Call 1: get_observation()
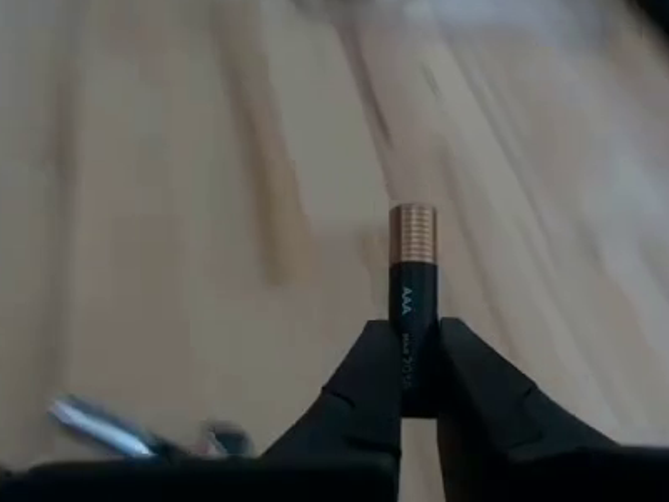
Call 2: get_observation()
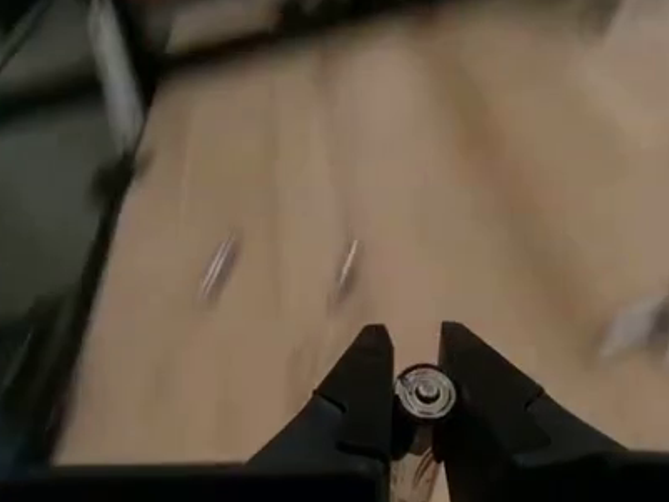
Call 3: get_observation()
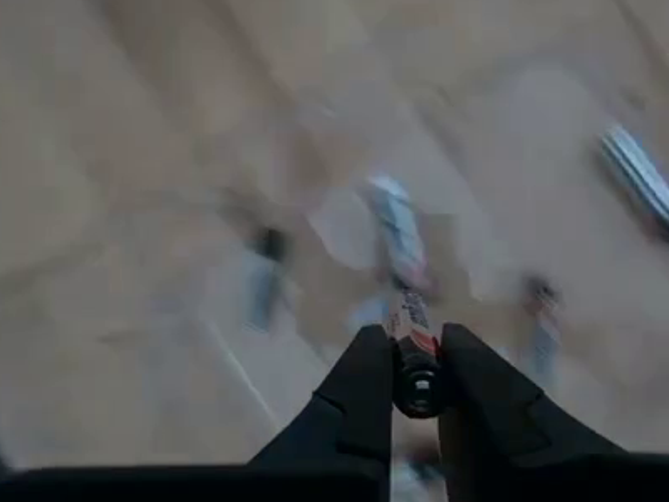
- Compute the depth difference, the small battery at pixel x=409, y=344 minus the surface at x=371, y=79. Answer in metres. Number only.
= -0.132
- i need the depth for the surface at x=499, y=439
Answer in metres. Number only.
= 0.063
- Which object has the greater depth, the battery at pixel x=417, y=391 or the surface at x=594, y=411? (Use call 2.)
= surface at x=594, y=411
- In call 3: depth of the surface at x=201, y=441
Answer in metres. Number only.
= 0.238
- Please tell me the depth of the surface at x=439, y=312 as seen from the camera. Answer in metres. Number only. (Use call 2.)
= 0.341
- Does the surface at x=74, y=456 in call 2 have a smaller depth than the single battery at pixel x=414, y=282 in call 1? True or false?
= false
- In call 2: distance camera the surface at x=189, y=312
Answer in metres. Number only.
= 0.394
